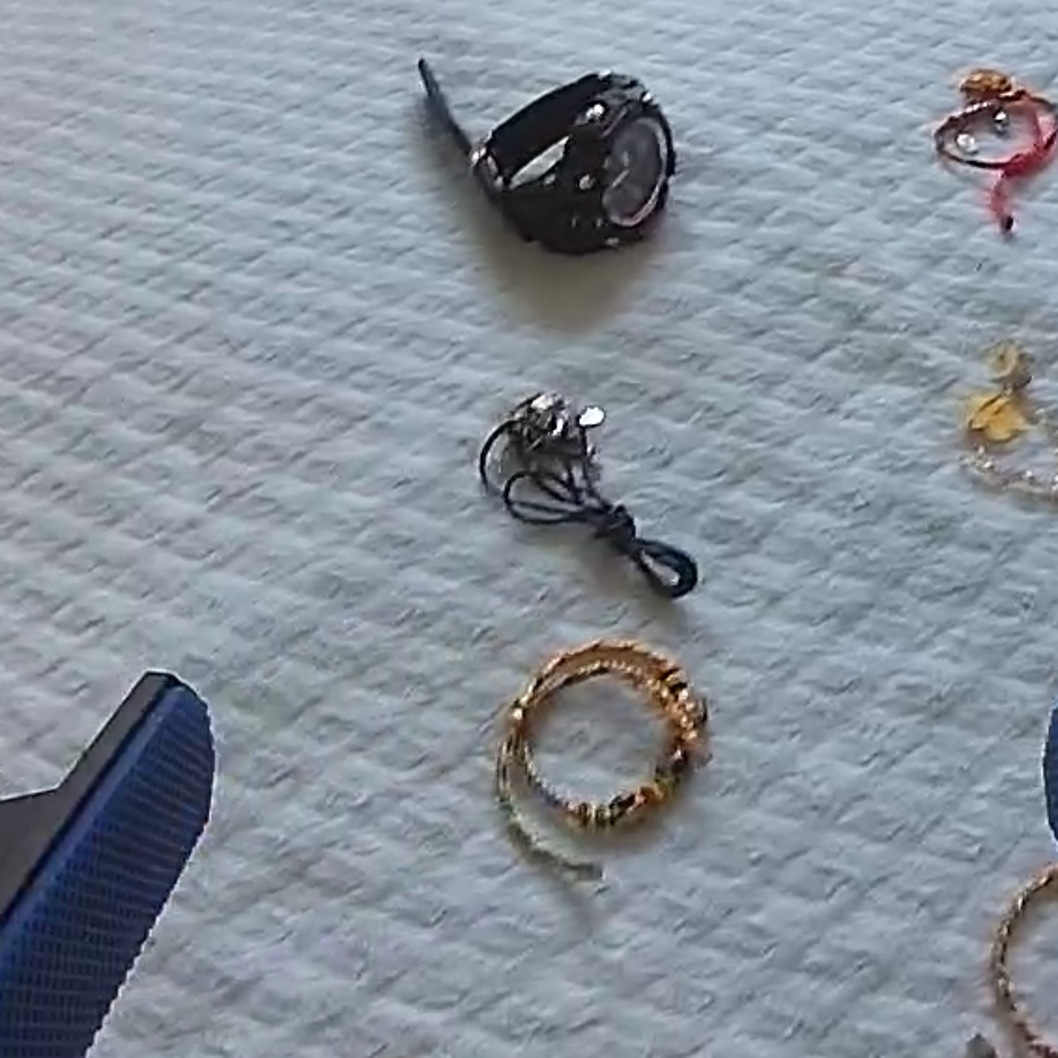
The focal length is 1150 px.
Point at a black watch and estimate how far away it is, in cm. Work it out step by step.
Position in the image: (572, 169)
Endpoints: (464, 156), (673, 168)
Span in pixels = √((673 - 464)² + (168 - 156)²) = 209 px
Actual span ≈ 7.7 cm
Distance from the camera = focal length · actual span / span in pixels = 1150 · 7.7 / 209 = 42.4 cm
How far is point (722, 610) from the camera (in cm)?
31.3
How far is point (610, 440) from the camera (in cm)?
35.3
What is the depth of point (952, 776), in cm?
27.8
